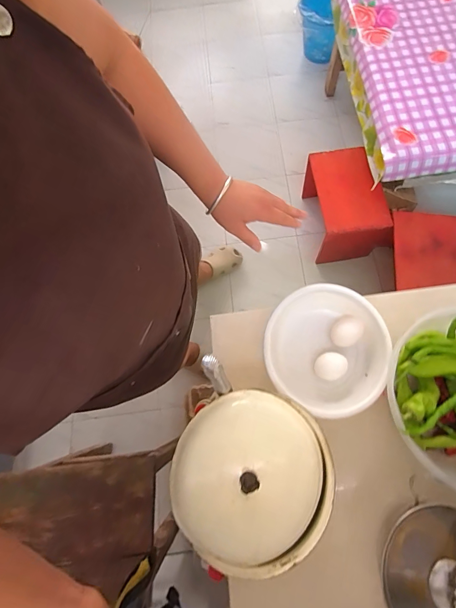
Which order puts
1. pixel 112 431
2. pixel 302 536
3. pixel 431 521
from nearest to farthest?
pixel 302 536 → pixel 431 521 → pixel 112 431

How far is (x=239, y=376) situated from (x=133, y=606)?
11.61 inches

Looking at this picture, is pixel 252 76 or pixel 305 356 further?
pixel 252 76

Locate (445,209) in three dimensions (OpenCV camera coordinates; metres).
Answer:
(0.800, -0.347, 1.123)

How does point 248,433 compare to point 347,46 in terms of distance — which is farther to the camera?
point 347,46

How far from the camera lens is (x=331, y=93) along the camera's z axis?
1.481 m

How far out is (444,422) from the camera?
1.665 feet

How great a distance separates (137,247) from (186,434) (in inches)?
10.67

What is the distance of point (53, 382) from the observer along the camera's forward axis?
10.33 inches

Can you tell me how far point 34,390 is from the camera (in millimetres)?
251

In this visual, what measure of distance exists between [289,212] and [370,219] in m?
0.635

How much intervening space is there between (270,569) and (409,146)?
3.178 ft

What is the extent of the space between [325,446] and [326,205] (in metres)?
0.828

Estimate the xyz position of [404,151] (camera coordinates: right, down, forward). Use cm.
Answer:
(50.0, -43.0, 85.3)

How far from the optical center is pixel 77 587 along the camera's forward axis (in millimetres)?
348

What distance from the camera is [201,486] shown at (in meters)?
0.455

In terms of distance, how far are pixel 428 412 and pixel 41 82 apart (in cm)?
56.9

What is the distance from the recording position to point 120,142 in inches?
10.29

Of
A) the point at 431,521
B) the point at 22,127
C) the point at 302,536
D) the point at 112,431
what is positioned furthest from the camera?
the point at 112,431

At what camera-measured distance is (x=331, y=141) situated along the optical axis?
142.6cm

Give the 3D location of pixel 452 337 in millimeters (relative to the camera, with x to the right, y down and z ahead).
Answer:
(350, 50, 505)

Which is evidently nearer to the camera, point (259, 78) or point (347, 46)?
point (347, 46)

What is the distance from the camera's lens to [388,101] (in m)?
0.884
